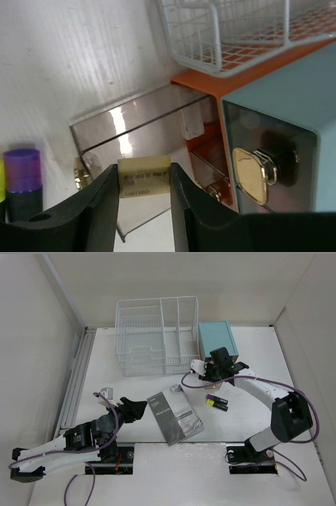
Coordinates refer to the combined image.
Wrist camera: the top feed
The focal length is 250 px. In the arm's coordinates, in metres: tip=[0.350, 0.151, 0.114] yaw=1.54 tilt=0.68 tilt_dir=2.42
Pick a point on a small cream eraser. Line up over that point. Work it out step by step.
Small cream eraser: pixel (145, 177)
Going straight down, the gripper lands at: (145, 168)
Error right in the picture ≈ -0.005 m
Error up in the picture ≈ 0.001 m
Picture right, in the arm's axes = (cos(yaw), sin(yaw)) = (cos(1.54), sin(1.54)) = (0.031, 1.000)
Picture up, in the arm's axes = (-sin(yaw), cos(yaw)) = (-1.000, 0.031)
Move = error right * picture right + error up * picture up = -0.005 * (0.031, 1.000) + 0.001 * (-1.000, 0.031) = (-0.001, -0.005) m
Target = tip + move = (0.350, 0.151) + (-0.001, -0.005) = (0.349, 0.146) m
Distance to move = sqrt((-0.001)^2 + (-0.005)^2) = 0.005 m
Already lined up (within 0.02 m)? 0.005 < 0.02, so yes
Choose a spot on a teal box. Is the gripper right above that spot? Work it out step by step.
Teal box: pixel (304, 91)
Going straight down, the gripper lands at: (145, 168)
Error right in the picture ≈ 0.088 m
Error up in the picture ≈ 0.043 m
Picture right, in the arm's axes = (cos(yaw), sin(yaw)) = (cos(1.54), sin(1.54)) = (0.031, 1.000)
Picture up, in the arm's axes = (-sin(yaw), cos(yaw)) = (-1.000, 0.031)
Move = error right * picture right + error up * picture up = 0.088 * (0.031, 1.000) + 0.043 * (-1.000, 0.031) = (-0.040, 0.089) m
Target = tip + move = (0.350, 0.151) + (-0.040, 0.089) = (0.310, 0.240) m
Distance to move = sqrt((-0.040)^2 + 0.089^2) = 0.098 m
Lined up (within 0.02 m)? 0.098 >= 0.02, so no
